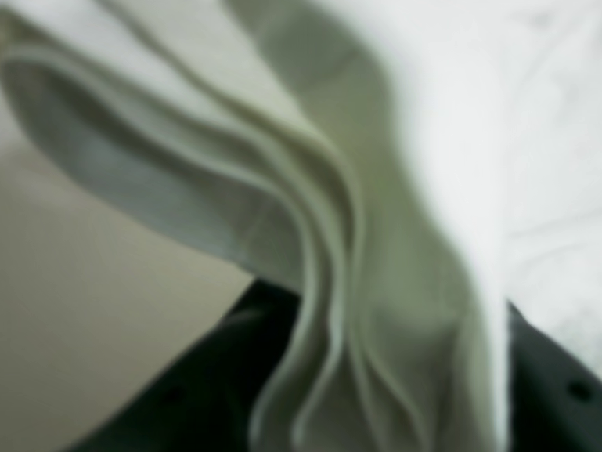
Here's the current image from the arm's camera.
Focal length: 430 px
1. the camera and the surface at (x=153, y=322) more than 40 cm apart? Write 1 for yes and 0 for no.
0
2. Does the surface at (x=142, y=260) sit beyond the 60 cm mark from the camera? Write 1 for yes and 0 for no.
0
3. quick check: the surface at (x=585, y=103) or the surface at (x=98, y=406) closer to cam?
surface at (x=585, y=103)
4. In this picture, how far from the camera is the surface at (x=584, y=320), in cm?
15.6
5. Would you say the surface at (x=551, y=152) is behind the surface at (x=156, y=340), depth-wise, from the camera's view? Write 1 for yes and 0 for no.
0
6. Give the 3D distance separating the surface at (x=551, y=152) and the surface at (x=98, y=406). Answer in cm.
27.1
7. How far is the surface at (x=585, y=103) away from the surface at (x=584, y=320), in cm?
9.5
